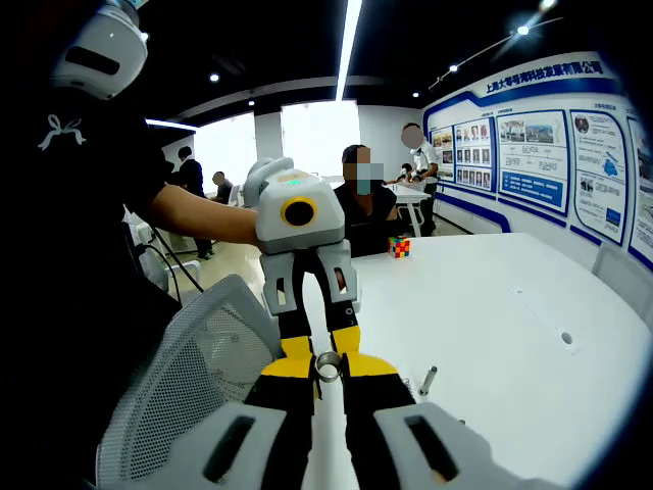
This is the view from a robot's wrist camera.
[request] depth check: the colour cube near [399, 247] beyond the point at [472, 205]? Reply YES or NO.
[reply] NO
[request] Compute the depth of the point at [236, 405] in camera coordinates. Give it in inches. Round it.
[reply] 2in
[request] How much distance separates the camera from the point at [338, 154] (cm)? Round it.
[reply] 443cm
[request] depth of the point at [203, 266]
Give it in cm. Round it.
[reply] 272cm
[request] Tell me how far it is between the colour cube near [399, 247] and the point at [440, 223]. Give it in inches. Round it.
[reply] 145in
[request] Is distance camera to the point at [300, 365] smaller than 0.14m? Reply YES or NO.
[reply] YES
